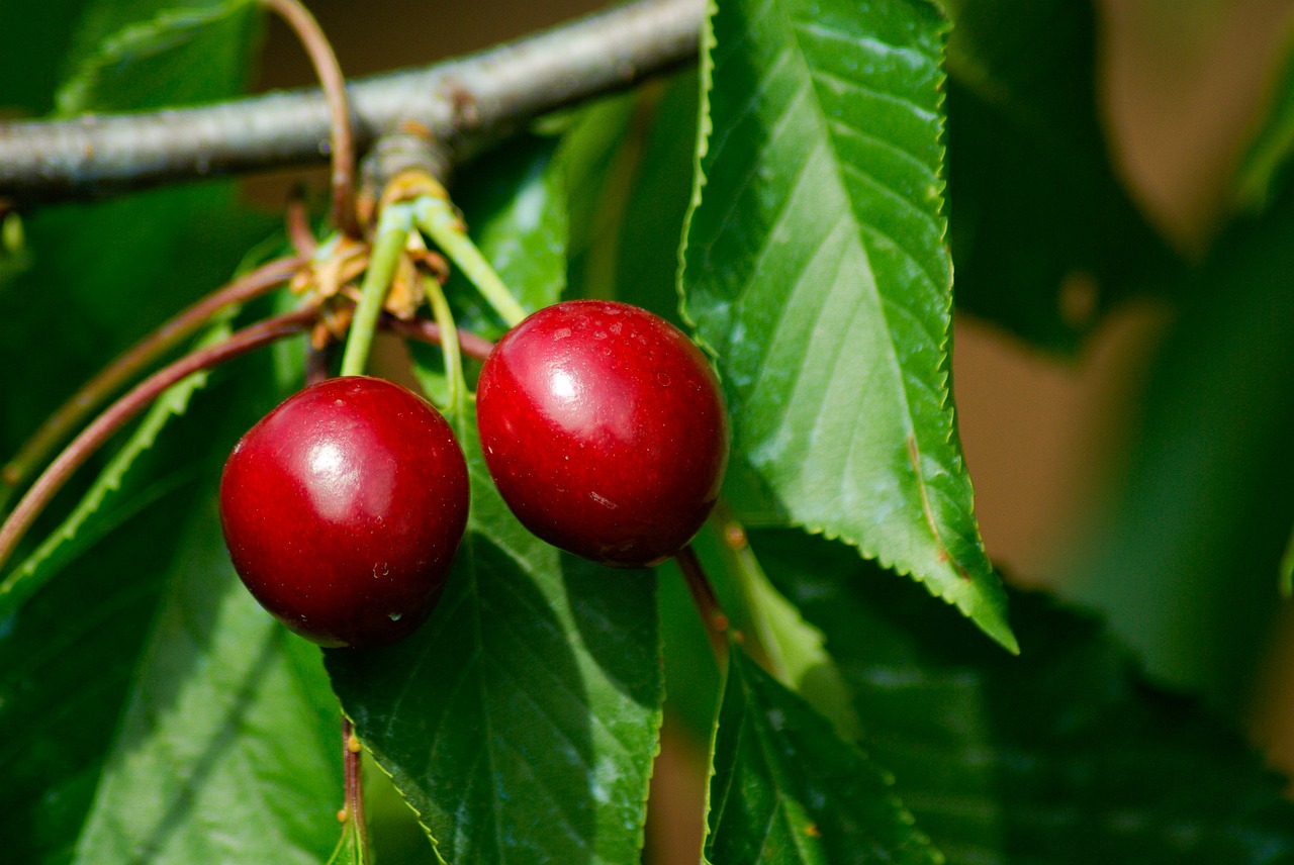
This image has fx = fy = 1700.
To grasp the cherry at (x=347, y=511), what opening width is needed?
21 millimeters
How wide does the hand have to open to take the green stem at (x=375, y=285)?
2 millimeters
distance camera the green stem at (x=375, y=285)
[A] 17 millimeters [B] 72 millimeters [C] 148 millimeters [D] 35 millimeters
[C] 148 millimeters
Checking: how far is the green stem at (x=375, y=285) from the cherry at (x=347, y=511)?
27 millimeters
